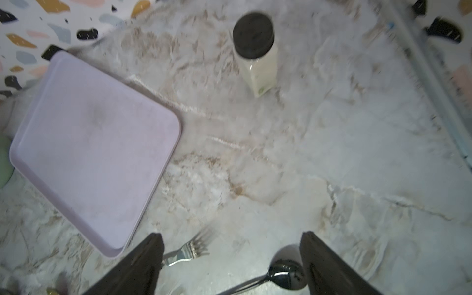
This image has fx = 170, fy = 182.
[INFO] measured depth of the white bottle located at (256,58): 17.9 centimeters.
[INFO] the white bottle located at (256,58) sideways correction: Right 2.4 centimeters.
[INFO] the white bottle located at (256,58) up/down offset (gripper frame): Up 8.7 centimeters.
